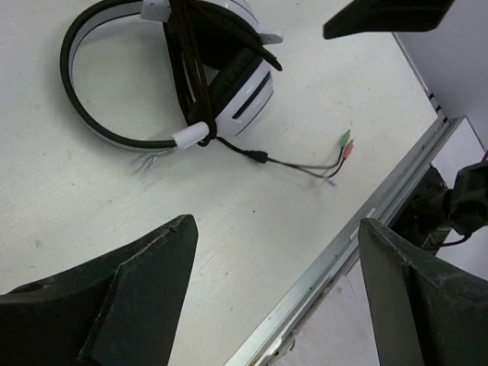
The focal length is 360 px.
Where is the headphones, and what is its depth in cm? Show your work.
Position in the image: (228, 35)
Endpoints: (61, 73), (279, 65)
Apparent size = √((279 − 61)² + (73 − 65)²) = 218 px
Real size ≈ 20.9 cm
Distance = focal length × real size ÷ apparent size = 360 × 20.9 ÷ 218 = 34.5 cm
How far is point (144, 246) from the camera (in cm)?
11.0
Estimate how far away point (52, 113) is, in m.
0.327
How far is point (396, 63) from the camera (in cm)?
67.0
